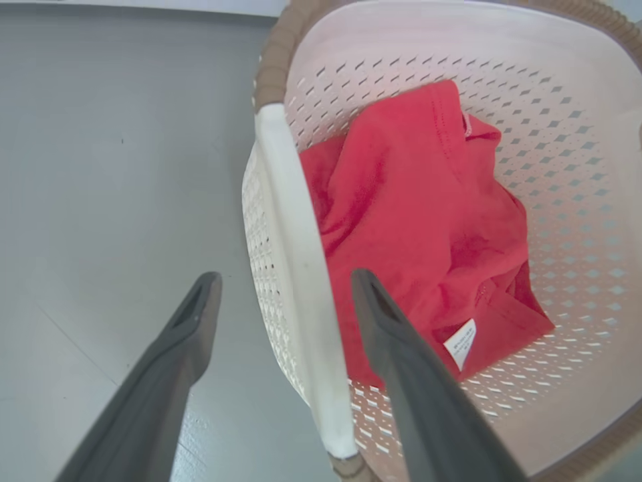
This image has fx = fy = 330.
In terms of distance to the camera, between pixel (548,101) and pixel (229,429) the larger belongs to pixel (548,101).
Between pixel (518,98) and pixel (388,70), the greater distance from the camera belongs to pixel (518,98).
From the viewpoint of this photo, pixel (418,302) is 19 cm away.
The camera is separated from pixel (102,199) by 19 cm.
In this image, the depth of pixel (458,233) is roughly 21 cm.
